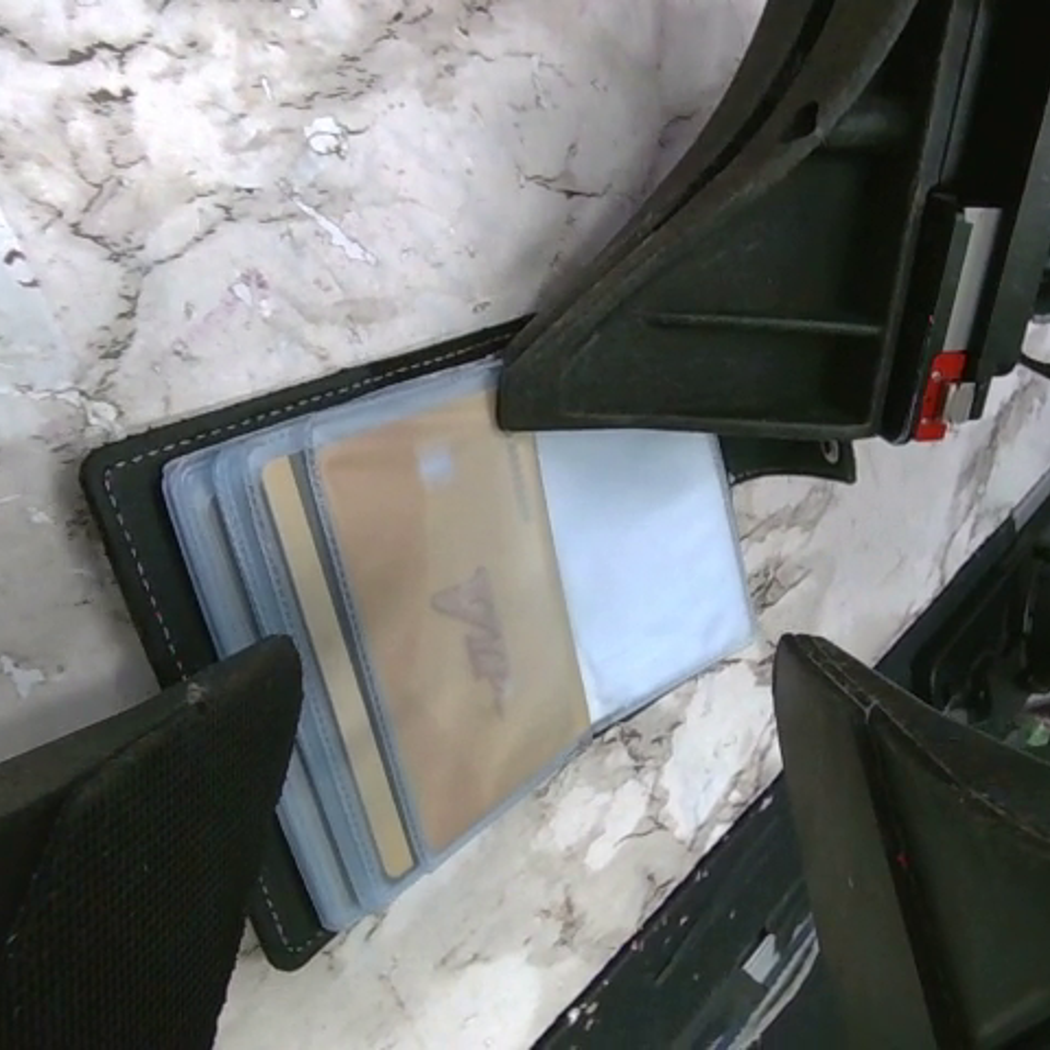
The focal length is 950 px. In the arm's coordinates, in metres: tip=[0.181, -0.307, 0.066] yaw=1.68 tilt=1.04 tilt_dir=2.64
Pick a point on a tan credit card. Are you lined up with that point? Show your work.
Tan credit card: at (434, 497)
Where the gripper would land, going straight down: (377, 619)
Offset right in the picture ~ 0.015 m
Offset up in the picture ~ 0.024 m
Picture right, in the arm's axes = (cos(yaw), sin(yaw)) = (cos(1.68), sin(1.68)) = (-0.109, 0.994)
Picture up, in the arm's axes = (-sin(yaw), cos(yaw)) = (-0.994, -0.109)
Move = offset right * picture right + offset up * picture up = 0.015 * (-0.109, 0.994) + 0.024 * (-0.994, -0.109) = (-0.025, 0.012) m
Target = tip + move = (0.181, -0.307) + (-0.025, 0.012) = (0.156, -0.295) m
Length of the move = sqrt((-0.025)**2 + 0.012**2) = 0.028 m
Lined up (within 0.02 m)? 0.028 >= 0.02, so no
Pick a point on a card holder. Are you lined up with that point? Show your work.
Card holder: at (158, 530)
Where the gripper would land, going straight down: (377, 619)
Offset right in the picture ~ -0.038 m
Offset up in the picture ~ 0.019 m
Picture right, in the arm's axes = (cos(yaw), sin(yaw)) = (cos(1.68), sin(1.68)) = (-0.109, 0.994)
Picture up, in the arm's axes = (-sin(yaw), cos(yaw)) = (-0.994, -0.109)
Move = offset right * picture right + offset up * picture up = -0.038 * (-0.109, 0.994) + 0.019 * (-0.994, -0.109) = (-0.015, -0.040) m
Target = tip + move = (0.181, -0.307) + (-0.015, -0.040) = (0.166, -0.347) m
Length of the move = sqrt((-0.015)**2 + (-0.040)**2) = 0.043 m
Lined up (within 0.02 m)? 0.043 >= 0.02, so no
